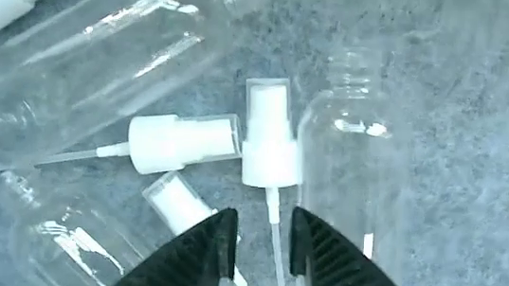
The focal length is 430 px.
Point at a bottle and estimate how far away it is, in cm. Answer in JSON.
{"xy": [118, 51], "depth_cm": 17.7}
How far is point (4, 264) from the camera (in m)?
0.193
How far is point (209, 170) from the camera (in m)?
0.185
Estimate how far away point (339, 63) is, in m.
0.177
